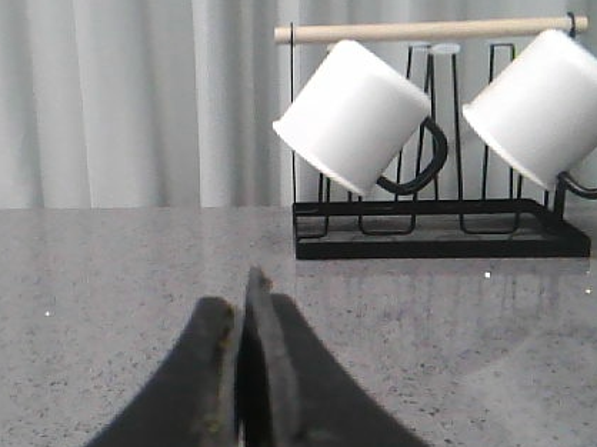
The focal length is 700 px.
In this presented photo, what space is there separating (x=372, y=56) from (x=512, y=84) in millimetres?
109

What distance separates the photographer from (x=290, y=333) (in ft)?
0.313

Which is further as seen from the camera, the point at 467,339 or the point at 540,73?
the point at 540,73

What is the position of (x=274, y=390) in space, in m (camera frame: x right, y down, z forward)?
(-0.003, 0.019, 0.081)

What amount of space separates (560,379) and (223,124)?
0.424 meters

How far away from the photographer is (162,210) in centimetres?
72.2

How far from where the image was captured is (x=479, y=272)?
54.2cm

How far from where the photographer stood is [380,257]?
1.877 feet

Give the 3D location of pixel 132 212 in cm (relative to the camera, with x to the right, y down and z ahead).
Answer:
(-17.2, -1.2, 71.6)

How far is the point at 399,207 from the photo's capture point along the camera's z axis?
0.669 m

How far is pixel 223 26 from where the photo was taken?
67.8 centimetres

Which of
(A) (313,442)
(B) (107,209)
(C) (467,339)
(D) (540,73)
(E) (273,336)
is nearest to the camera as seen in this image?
(A) (313,442)

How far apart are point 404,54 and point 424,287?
0.737 ft

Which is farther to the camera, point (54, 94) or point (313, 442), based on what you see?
point (54, 94)

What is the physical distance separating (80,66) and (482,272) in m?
0.434

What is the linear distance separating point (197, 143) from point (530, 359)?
0.423 meters

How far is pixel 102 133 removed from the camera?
71.4 cm

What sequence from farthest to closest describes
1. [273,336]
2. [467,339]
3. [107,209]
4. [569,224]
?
[107,209]
[569,224]
[467,339]
[273,336]

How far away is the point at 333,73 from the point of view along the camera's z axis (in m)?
0.517

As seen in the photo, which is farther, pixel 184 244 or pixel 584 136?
pixel 184 244

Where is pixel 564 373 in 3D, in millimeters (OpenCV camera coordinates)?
(139, 78, 393)

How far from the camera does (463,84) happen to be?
0.653 m

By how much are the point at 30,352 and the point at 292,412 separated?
376mm
